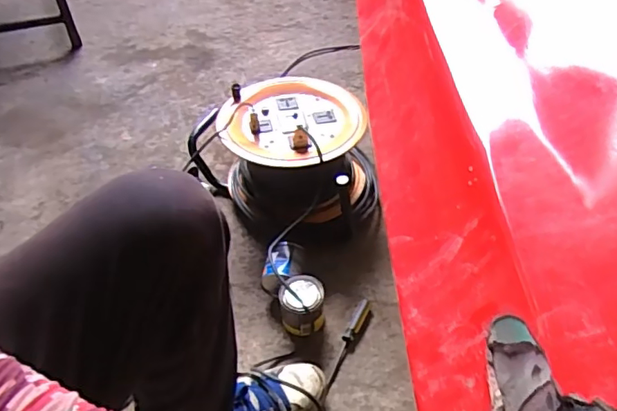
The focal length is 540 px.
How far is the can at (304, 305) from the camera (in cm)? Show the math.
Opposite edges: (301, 274), (301, 336)
Physical span: about 10.4 cm
Span in pixels = 336 - 274 = 62 px
Depth = focal length * physical span / span in pixels = 540 * 10.4 / 62 = 90.6 cm
